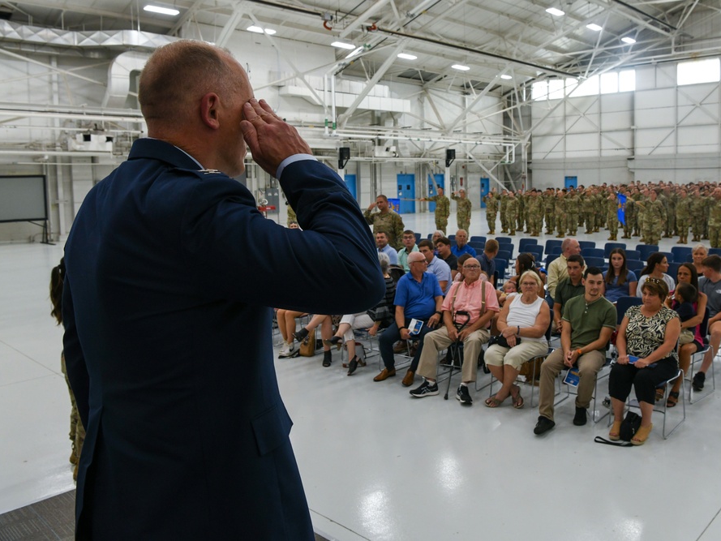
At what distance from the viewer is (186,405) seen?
95 cm

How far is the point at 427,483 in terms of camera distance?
370 centimetres

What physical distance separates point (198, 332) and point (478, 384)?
16.7 feet

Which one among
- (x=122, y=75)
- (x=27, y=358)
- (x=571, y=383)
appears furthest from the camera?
(x=122, y=75)

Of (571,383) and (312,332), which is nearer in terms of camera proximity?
(571,383)

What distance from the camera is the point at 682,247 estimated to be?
30.5ft

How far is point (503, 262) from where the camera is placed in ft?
28.2

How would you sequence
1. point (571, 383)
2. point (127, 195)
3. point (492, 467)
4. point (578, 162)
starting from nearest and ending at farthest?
point (127, 195), point (492, 467), point (571, 383), point (578, 162)

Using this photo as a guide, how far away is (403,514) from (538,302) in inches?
101

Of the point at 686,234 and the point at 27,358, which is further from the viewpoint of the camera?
the point at 686,234

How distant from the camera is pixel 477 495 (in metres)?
3.53

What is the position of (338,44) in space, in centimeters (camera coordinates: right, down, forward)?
(-59, -610, 1607)

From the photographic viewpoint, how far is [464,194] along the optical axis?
17.3m

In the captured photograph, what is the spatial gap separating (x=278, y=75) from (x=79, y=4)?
635cm

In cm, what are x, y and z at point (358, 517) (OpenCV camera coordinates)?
(-1, 139, 336)

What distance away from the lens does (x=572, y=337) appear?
4.96m

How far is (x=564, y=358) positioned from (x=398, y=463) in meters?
1.69

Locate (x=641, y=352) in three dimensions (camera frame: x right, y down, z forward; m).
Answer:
(2.16, 0.63, 4.53)

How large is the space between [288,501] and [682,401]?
4.54 m

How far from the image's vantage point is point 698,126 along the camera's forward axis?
79.6 feet

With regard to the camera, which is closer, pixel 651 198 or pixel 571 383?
pixel 571 383

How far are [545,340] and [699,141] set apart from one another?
889 inches

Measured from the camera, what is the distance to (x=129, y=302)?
3.10 ft
